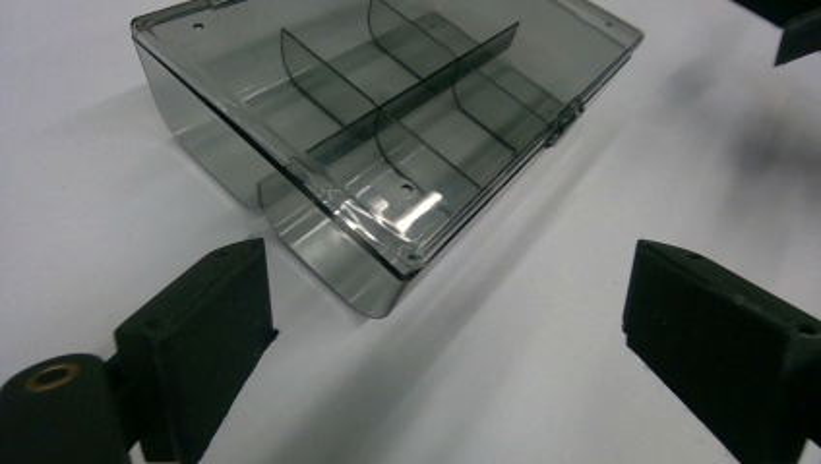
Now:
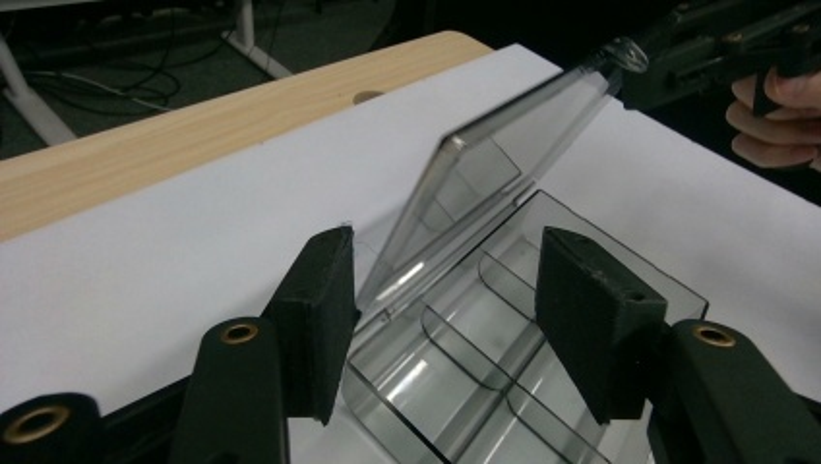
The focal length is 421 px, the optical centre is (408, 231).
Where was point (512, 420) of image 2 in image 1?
[379, 164]
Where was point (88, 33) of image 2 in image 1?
out of view
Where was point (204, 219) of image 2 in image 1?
out of view
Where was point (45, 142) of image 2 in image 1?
out of view
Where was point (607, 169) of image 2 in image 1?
out of view
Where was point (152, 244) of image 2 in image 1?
out of view
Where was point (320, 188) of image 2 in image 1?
out of view
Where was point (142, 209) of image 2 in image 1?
out of view
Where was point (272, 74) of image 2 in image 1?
out of view
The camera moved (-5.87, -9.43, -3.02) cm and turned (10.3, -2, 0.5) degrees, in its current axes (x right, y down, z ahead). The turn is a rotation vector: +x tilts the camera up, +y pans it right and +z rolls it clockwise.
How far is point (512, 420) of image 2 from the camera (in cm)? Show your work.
Same point in image 1: (379, 164)
Lens distortion: small
With the camera's turn undone = (379, 164) rotated by (-10.3, 2, -0.5) degrees = (394, 240)
Shift in y = 240 - 420 = -180 px
Pixels from centre = 240 - 231 = 9 px
Depth = (focal length * move down - pixels from centre * move ahead) / shift = (421 * (-9.43) - 9 * (-3.02)) / (-180) = (-3970.03 - (-27.18)) / (-180) = -3942.85 / (-180) = 21.9 cm
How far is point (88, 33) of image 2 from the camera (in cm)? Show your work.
Same point in image 1: out of view, so can't triangulate
Estimated depth: about 158.9 cm
